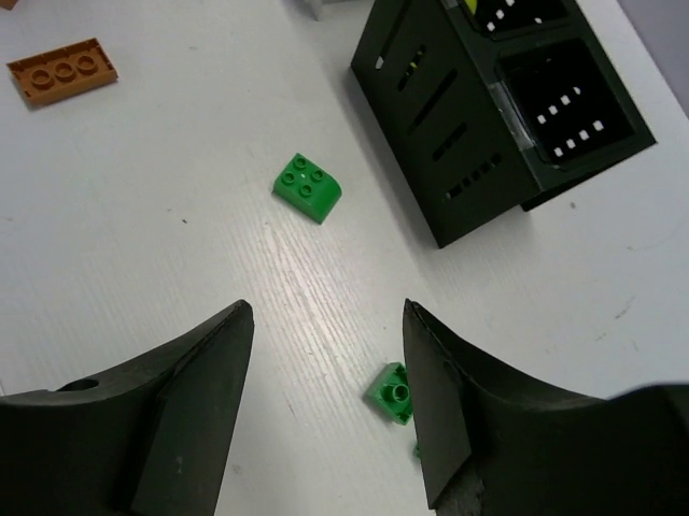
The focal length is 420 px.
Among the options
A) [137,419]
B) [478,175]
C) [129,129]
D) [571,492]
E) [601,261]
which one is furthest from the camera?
[601,261]

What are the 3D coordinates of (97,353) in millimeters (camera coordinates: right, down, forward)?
(-166, 60, 279)

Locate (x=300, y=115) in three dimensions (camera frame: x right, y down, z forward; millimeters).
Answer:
(-38, -127, 360)

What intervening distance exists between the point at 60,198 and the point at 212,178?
0.105 m

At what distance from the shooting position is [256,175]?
0.337m

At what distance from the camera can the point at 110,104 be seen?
321 mm

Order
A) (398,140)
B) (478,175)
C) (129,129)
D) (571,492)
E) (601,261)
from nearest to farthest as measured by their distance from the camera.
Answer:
(571,492)
(478,175)
(129,129)
(398,140)
(601,261)

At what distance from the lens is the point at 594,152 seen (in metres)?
0.257

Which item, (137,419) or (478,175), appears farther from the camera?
(478,175)

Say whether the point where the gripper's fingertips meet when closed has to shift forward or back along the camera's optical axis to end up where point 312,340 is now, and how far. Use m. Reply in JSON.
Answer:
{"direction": "forward", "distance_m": 0.168}

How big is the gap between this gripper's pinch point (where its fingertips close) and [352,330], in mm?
181

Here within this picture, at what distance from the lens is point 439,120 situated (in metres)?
0.299

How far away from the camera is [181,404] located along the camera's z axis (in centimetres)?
8.4

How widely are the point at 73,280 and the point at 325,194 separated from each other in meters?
0.188

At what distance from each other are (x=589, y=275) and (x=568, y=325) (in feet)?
0.185

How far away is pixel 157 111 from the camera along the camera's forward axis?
329 mm

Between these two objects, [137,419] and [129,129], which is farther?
[129,129]

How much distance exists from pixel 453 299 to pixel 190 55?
0.984 feet

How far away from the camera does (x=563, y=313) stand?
1.244 feet

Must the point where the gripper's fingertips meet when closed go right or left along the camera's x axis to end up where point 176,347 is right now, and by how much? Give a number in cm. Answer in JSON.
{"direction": "left", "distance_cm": 3.4}

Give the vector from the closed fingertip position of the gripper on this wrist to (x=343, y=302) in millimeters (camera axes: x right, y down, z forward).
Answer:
(6, 13, 181)

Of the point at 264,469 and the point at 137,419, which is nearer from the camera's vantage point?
the point at 137,419

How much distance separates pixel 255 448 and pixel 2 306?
0.191m

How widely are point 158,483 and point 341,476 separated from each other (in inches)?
9.96

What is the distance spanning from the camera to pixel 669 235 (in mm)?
433

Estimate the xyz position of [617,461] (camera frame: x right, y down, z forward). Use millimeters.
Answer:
(25, 18, 39)

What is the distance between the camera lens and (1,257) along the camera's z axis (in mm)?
278
